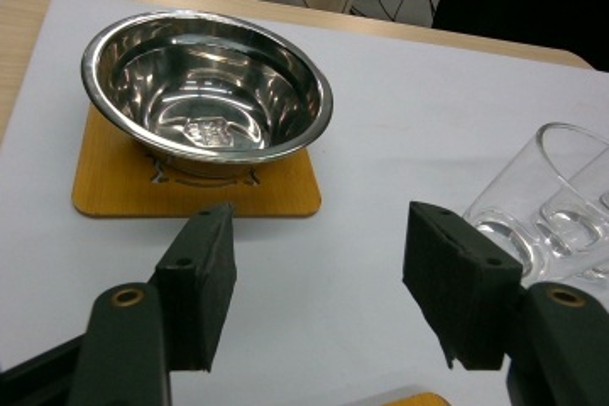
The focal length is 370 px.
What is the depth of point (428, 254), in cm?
8.9
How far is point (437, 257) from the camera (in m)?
0.09
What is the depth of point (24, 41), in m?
0.29
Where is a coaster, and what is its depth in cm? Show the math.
Pixel: (131, 185)
Opposite edges: (80, 159), (319, 207)
Span in pixels = √((319 − 80)² + (207 − 159)²) = 244 px
Physical span ≈ 14.1 cm
Depth = focal length × physical span / span in pixels = 370 × 14.1 / 244 = 21.4 cm
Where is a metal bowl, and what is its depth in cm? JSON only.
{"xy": [200, 82], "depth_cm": 25.3}
